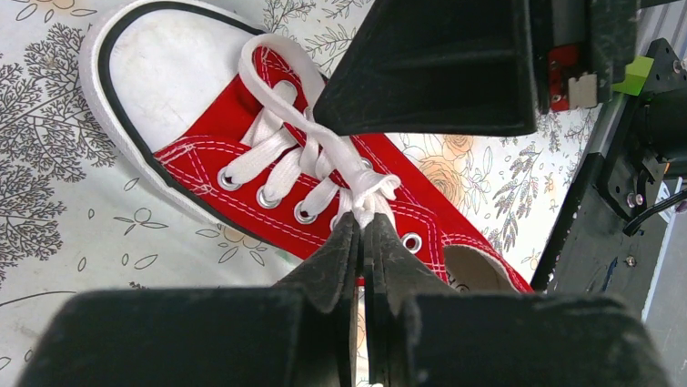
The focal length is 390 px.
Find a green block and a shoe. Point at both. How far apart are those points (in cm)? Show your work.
Green block: at (635, 84), depth ≈ 35.8 cm
Shoe: at (203, 86), depth ≈ 15.2 cm
Difference across the image ≈ 31.2 cm
Depth difference = 35.8 − 15.2 = 20.6 cm
Total distance = √(difference across the image² + depth difference²) = √(31.2² + 20.6²) = 37.4 cm
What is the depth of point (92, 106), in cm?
14.5
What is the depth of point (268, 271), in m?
0.20
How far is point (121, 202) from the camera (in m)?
0.17
